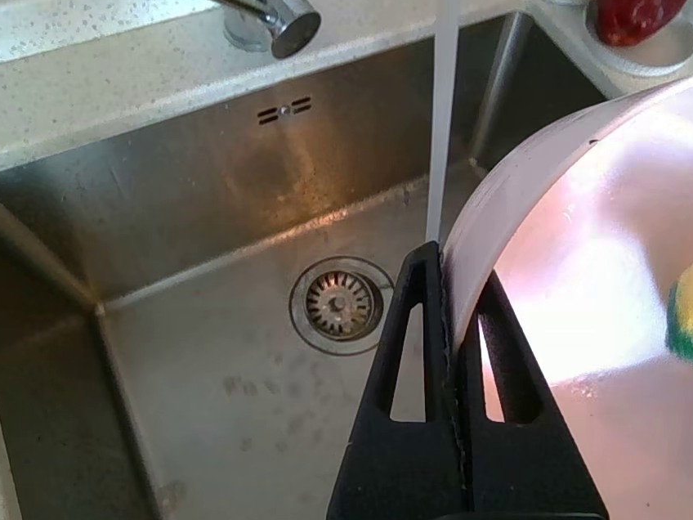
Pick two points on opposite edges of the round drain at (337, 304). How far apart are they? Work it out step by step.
True size ≈ 11.1 cm
Edges: (324, 351), (352, 257)
Size in the image = √((352 − 324)² + (351 − 257)²) = 98 px
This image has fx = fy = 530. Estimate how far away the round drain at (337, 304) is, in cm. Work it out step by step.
Distance from the camera = focal length × true size ÷ size in the image = 530 × 11.1 ÷ 98 = 60.0 cm
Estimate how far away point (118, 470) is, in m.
0.431
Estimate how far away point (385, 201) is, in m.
0.629
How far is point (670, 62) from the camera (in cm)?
44.6
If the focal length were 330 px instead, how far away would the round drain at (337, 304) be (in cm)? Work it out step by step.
Distance from the camera = focal length × true size ÷ size in the image = 330 × 11.1 ÷ 98 = 37.4 cm
